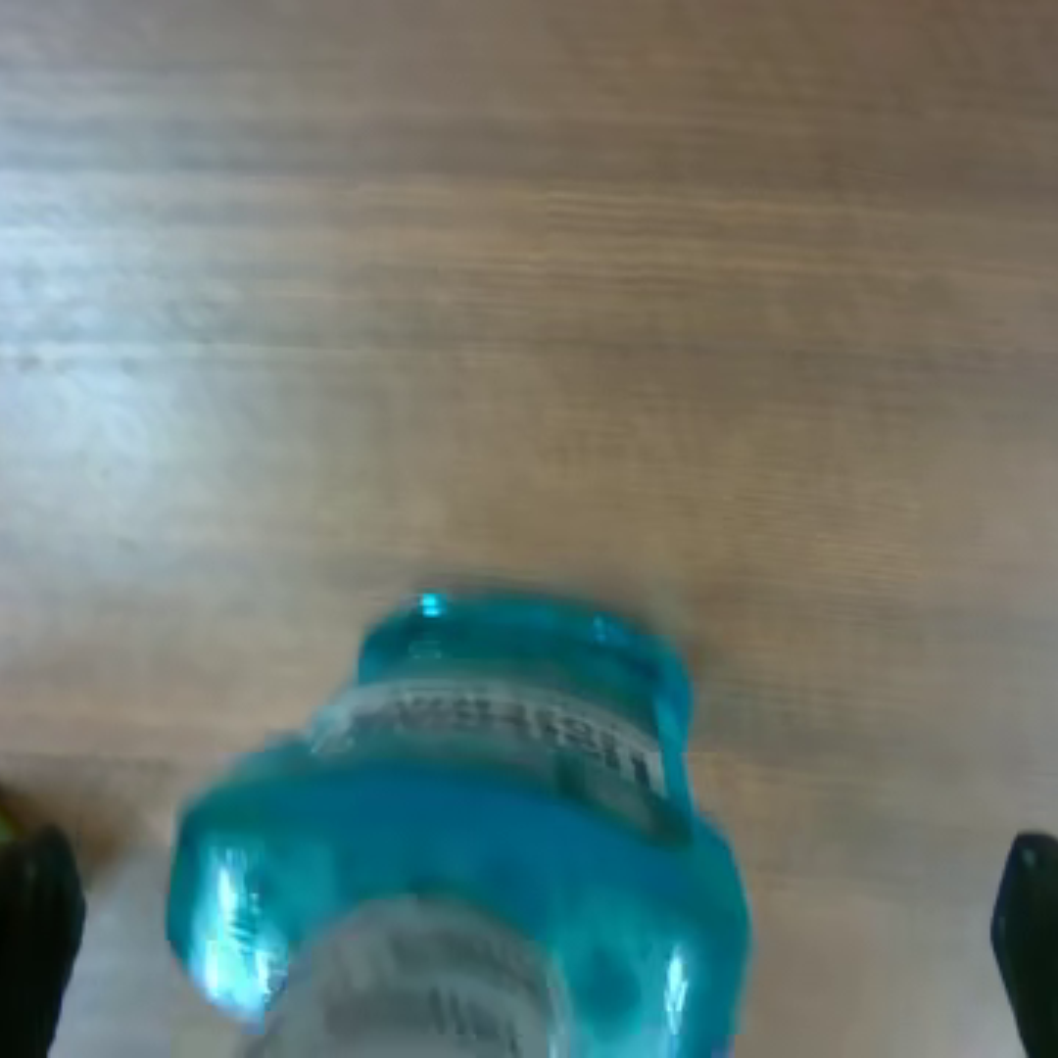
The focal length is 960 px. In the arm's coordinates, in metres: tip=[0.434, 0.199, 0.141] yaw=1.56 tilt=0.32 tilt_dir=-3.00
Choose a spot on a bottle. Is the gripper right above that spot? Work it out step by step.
Bottle: at (459, 886)
Where the gripper would land: (550, 765)
Offset right in the picture ≈ -0.010 m
Offset up in the picture ≈ -0.009 m
Picture right, in the arm's axes = (cos(yaw), sin(yaw)) = (cos(1.56), sin(1.56)) = (0.011, 1.000)
Picture up, in the arm's axes = (-sin(yaw), cos(yaw)) = (-1.000, 0.011)
Move = offset right × picture right + offset up × picture up = -0.010 × (0.011, 1.000) + (-0.009) × (-1.000, 0.011) = (0.009, -0.010) m
Goal = tip + move = (0.434, 0.199) + (0.009, -0.010) = (0.443, 0.189) m
Length of the move = √(0.009² + (-0.010)²) = 0.013 m
Lined up (within 0.02 m)? 0.013 < 0.02, so yes
